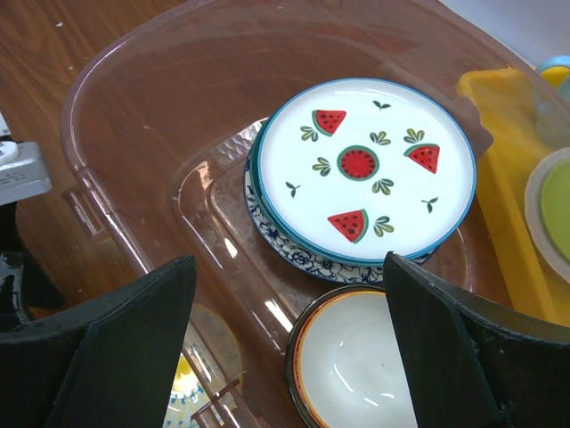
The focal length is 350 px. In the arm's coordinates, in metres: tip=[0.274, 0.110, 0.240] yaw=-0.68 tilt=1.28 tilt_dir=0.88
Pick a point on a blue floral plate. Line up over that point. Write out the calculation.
Blue floral plate: at (313, 263)
Where the gripper would land: (286, 324)
Gap right in the image ≈ 0.026 m
Gap up in the image ≈ 0.049 m
Image right, in the arm's axes = (cos(yaw), sin(yaw)) = (cos(-0.68), sin(-0.68)) = (0.778, -0.629)
Image up, in the arm's axes = (-sin(yaw), cos(yaw)) = (0.629, 0.778)
Move = gap right × image right + gap up × image up = 0.026 × (0.778, -0.629) + 0.049 × (0.629, 0.778) = (0.051, 0.022) m
Target = tip + move = (0.274, 0.110) + (0.051, 0.022) = (0.325, 0.132) m
Length of the move = √(0.051² + 0.022²) = 0.056 m
Lined up before the move (within 0.02 m)? 0.056 ≥ 0.02, so no
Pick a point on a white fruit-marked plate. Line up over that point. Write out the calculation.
White fruit-marked plate: at (362, 165)
Where the gripper would land: (286, 324)
Gap right in the image ≈ 0.074 m
Gap up in the image ≈ 0.142 m
Image right, in the arm's axes = (cos(yaw), sin(yaw)) = (cos(-0.68), sin(-0.68)) = (0.778, -0.629)
Image up, in the arm's axes = (-sin(yaw), cos(yaw)) = (0.629, 0.778)
Move = gap right × image right + gap up × image up = 0.074 × (0.778, -0.629) + 0.142 × (0.629, 0.778) = (0.147, 0.064) m
Target = tip + move = (0.274, 0.110) + (0.147, 0.064) = (0.421, 0.174) m
Length of the move = √(0.147² + 0.064²) = 0.160 m
Lined up before the move (within 0.02 m)? 0.160 ≥ 0.02, so no
